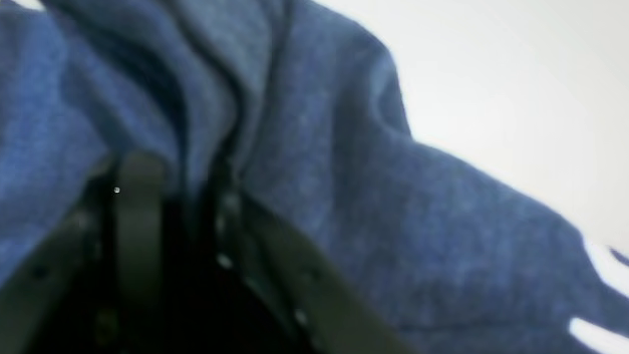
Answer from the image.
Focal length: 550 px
If I'm looking through this camera, how far away is point (604, 36)? Tell me briefly.
Its depth is about 17.1 centimeters.
How far into the scene is point (301, 330), counting from the camera? Tell me briefly.
Somewhere near 7.2 centimeters.
What's the distance to point (607, 183) from the camera position? Tell me briefly.
That's 16.8 centimeters.
What depth does the camera see point (484, 157) at? Tell me briefly.
16.7 centimeters from the camera.
